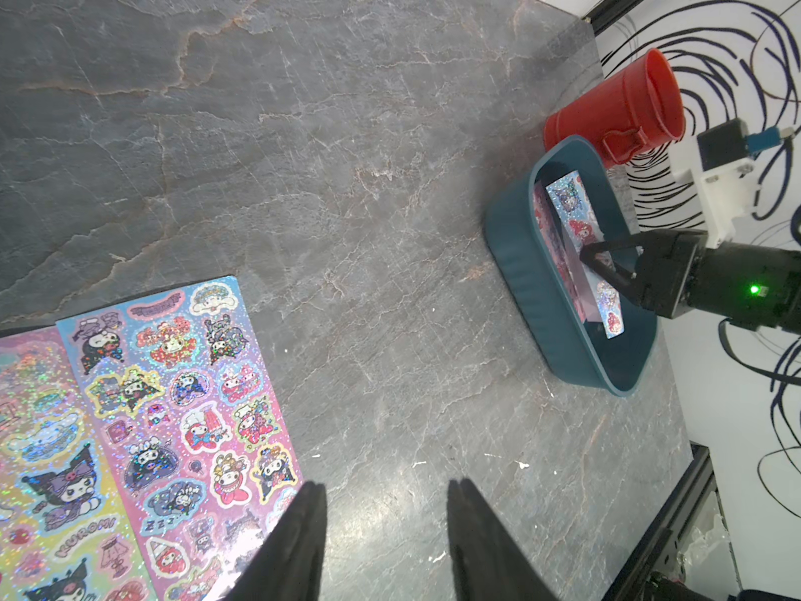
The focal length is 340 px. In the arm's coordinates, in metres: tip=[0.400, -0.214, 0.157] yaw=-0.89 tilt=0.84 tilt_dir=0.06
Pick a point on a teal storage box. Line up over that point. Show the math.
Teal storage box: pixel (590, 359)
Going straight down, the gripper lands at: (262, 424)
Offset right in the image: about 0.289 m
Offset up in the image: about 0.041 m
Image right, in the arm's axes = (cos(yaw), sin(yaw)) = (cos(-0.89), sin(-0.89)) = (0.629, -0.777)
Image up, in the arm's axes = (-sin(yaw), cos(yaw)) = (0.777, 0.629)
Move = offset right * image right + offset up * image up = 0.289 * (0.629, -0.777) + 0.041 * (0.777, 0.629) = (0.214, -0.199) m
Target = tip + move = (0.400, -0.214) + (0.214, -0.199) = (0.614, -0.413) m
Length of the move = sqrt(0.214^2 + (-0.199)^2) = 0.292 m
Already lined up (within 0.02 m)? 0.292 >= 0.02, so no
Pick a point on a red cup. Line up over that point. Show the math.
Red cup: pixel (627, 115)
Going straight down, the gripper lands at: (262, 424)
Offset right in the image: about 0.338 m
Offset up in the image: about 0.284 m
Image right, in the arm's axes = (cos(yaw), sin(yaw)) = (cos(-0.89), sin(-0.89)) = (0.629, -0.777)
Image up, in the arm's axes = (-sin(yaw), cos(yaw)) = (0.777, 0.629)
Move = offset right * image right + offset up * image up = 0.338 * (0.629, -0.777) + 0.284 * (0.777, 0.629) = (0.433, -0.084) m
Target = tip + move = (0.400, -0.214) + (0.433, -0.084) = (0.833, -0.298) m
Length of the move = sqrt(0.433^2 + (-0.084)^2) = 0.441 m
Already lined up (within 0.02 m)? 0.441 >= 0.02, so no
